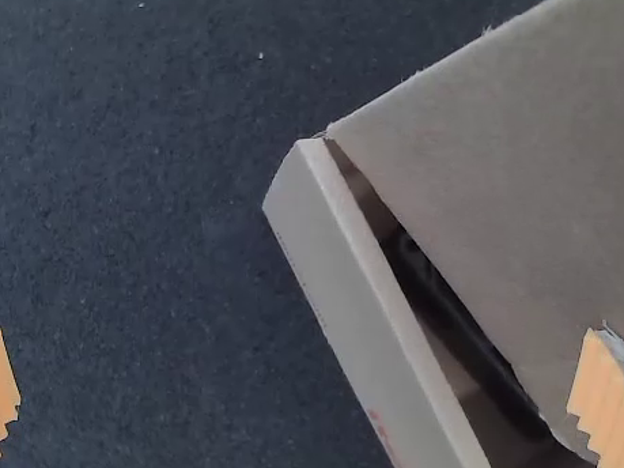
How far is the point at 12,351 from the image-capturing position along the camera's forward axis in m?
0.23

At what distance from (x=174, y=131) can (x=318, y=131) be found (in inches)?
1.95

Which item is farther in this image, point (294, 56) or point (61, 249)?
point (294, 56)

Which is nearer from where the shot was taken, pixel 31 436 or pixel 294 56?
pixel 31 436

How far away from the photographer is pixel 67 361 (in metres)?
0.23

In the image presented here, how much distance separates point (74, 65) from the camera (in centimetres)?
24.7

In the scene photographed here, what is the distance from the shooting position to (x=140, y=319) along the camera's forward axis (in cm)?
23.8

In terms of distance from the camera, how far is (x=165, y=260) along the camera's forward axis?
0.795ft

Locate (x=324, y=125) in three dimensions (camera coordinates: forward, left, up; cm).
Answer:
(25.8, -0.4, 3.7)

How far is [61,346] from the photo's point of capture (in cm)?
23.2

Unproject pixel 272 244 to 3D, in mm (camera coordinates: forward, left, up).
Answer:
(249, 13, -3)

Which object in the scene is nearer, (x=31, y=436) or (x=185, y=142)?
(x=31, y=436)

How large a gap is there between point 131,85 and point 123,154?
25 millimetres

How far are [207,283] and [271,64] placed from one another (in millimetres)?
80

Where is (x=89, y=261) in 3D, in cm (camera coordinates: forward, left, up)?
(23.8, 7.3, -0.9)

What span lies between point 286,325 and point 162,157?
7.0cm

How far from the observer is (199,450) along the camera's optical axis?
234 mm

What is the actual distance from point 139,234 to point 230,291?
1.40 inches

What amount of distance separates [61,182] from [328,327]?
101 mm

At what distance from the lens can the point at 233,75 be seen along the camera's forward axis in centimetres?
25.6

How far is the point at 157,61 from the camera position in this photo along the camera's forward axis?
252 millimetres
